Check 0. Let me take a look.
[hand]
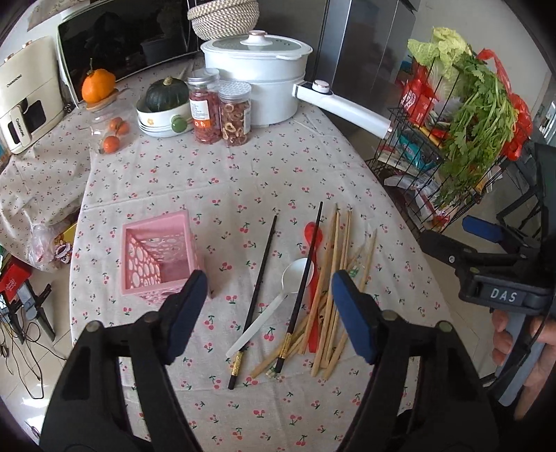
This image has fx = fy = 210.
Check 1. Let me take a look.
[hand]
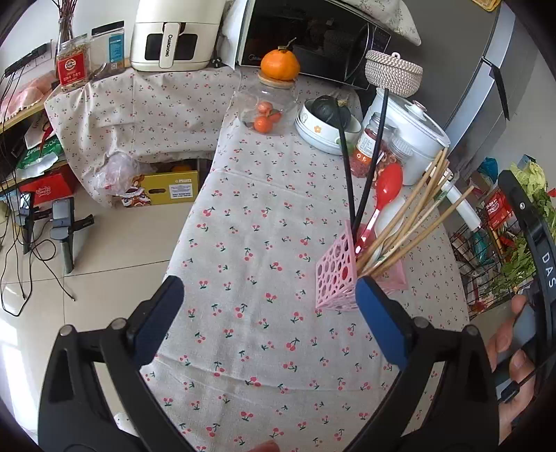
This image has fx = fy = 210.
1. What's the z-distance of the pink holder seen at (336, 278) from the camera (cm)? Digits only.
22
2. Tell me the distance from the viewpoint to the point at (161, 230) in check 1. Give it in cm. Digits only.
60
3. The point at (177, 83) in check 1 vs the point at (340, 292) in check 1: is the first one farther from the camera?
yes
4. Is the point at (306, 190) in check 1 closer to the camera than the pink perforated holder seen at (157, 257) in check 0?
no
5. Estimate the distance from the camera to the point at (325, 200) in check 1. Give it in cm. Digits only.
38
